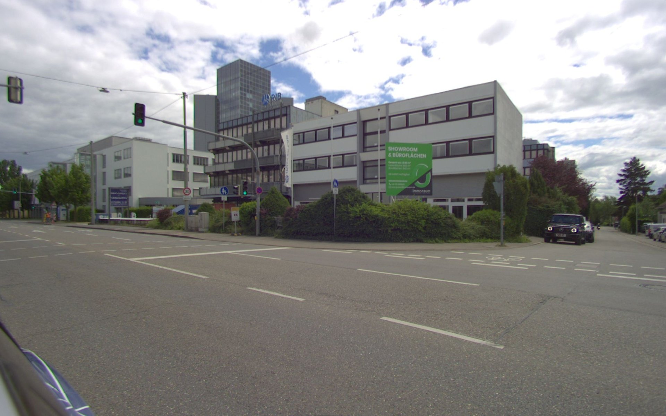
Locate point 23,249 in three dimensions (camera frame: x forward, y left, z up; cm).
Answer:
(1522, 1339, -182)

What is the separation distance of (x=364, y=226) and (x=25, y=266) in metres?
12.6

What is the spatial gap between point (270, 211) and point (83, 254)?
973 centimetres

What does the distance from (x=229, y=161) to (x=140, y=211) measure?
18.4 metres

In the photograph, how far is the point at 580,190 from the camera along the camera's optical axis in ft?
114

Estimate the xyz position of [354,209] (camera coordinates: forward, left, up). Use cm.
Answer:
(1716, -133, -15)

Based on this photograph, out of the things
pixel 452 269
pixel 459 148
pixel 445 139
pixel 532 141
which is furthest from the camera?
pixel 532 141

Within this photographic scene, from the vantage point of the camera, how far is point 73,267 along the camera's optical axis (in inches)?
393

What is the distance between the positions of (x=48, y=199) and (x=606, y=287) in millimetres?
77926

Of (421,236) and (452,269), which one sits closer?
(452,269)

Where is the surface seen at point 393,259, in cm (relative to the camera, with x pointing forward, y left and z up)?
(1162, -219, -174)

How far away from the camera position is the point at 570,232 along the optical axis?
70.2 feet

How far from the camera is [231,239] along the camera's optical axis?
21.0m

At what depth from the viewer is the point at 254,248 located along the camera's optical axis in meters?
16.5

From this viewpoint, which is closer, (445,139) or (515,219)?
(515,219)

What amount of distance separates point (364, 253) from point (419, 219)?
427 centimetres

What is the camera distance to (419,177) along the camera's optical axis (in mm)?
20554

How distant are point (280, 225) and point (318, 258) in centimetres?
889

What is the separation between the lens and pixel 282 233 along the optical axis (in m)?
19.4

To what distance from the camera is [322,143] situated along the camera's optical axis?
4389cm

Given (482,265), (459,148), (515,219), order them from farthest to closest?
(459,148), (515,219), (482,265)

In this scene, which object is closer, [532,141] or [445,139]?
[445,139]

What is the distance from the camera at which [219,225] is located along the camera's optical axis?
79.0 feet
